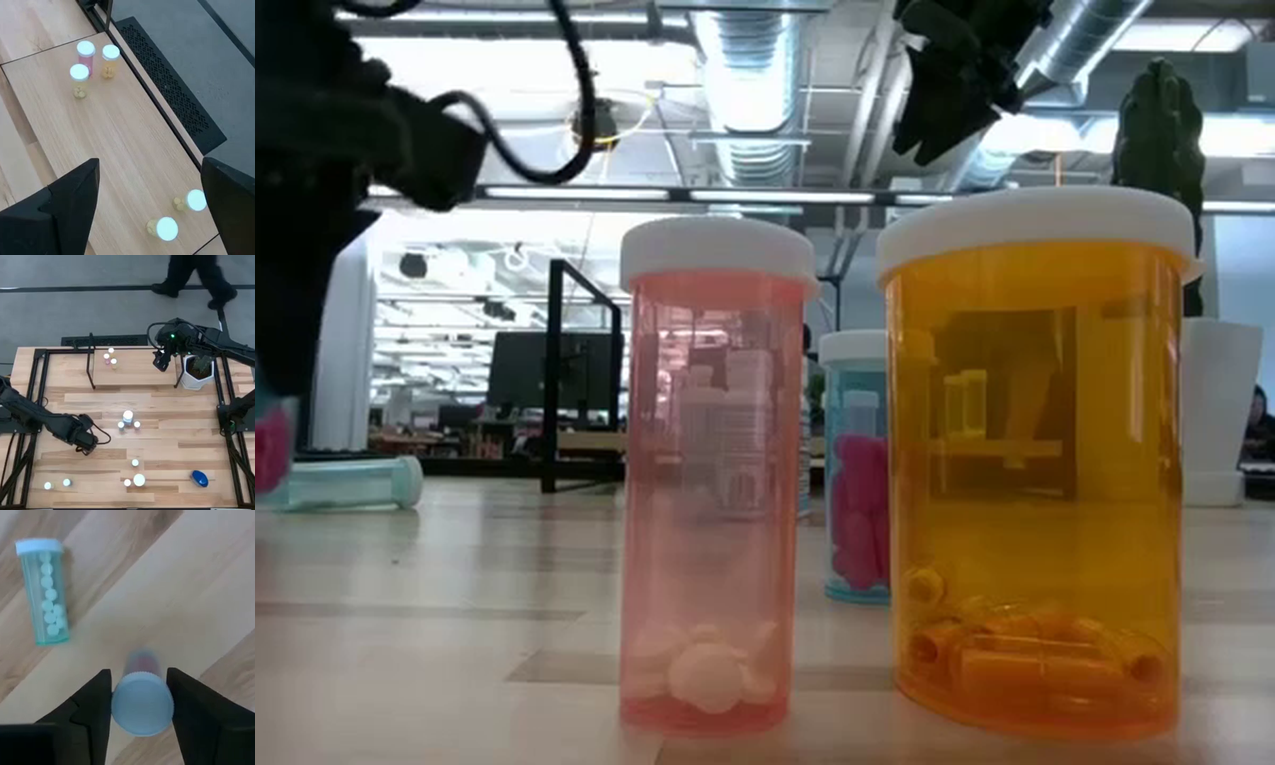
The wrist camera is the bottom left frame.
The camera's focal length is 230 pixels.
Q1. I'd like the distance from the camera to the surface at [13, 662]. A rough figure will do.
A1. roughly 17cm

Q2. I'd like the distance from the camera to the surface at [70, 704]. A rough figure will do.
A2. roughly 7cm

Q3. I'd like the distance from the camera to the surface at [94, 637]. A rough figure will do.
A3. roughly 16cm

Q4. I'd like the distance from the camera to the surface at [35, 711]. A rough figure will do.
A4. roughly 17cm

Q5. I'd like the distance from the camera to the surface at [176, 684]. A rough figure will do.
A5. roughly 9cm

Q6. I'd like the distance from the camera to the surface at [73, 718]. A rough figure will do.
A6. roughly 6cm

